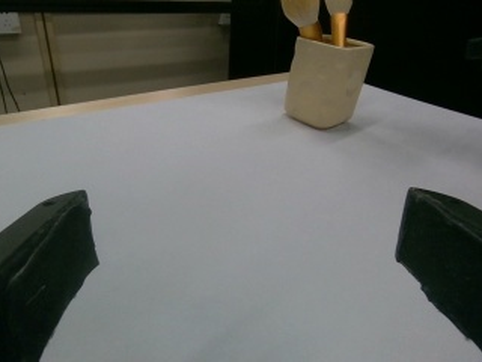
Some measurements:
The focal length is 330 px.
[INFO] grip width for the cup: 97 millimeters
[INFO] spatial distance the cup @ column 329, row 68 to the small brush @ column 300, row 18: 70 millimeters
